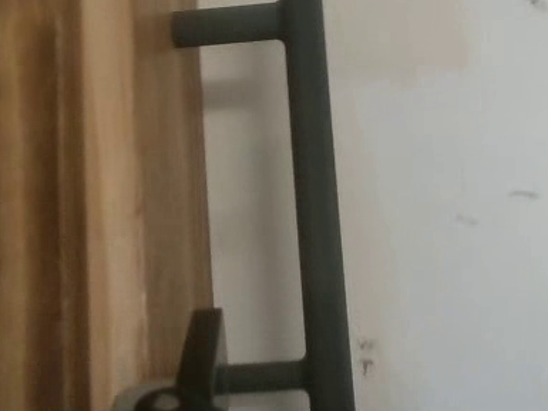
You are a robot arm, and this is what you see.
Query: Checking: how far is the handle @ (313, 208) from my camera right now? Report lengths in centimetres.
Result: 29.5 centimeters
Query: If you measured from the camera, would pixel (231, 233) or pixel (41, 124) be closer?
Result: pixel (41, 124)
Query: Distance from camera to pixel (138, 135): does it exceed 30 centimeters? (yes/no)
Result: no
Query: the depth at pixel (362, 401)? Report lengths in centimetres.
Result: 35.2 centimeters
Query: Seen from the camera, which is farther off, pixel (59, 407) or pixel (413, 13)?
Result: pixel (413, 13)
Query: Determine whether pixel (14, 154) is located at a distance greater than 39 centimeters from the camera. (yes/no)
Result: no
